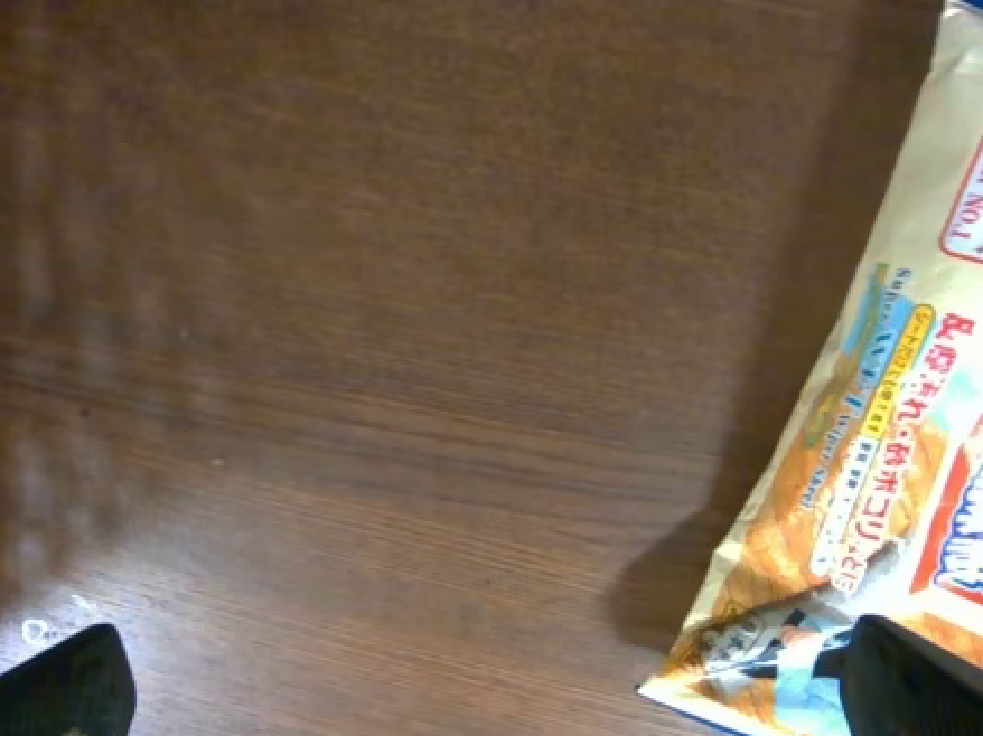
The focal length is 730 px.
From the end effector fingertips to the snack bag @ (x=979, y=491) it is 16 centimetres.
